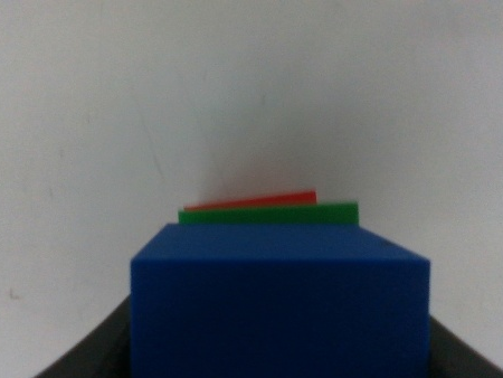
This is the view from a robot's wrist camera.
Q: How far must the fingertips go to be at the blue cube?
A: Approx. 21 millimetres.
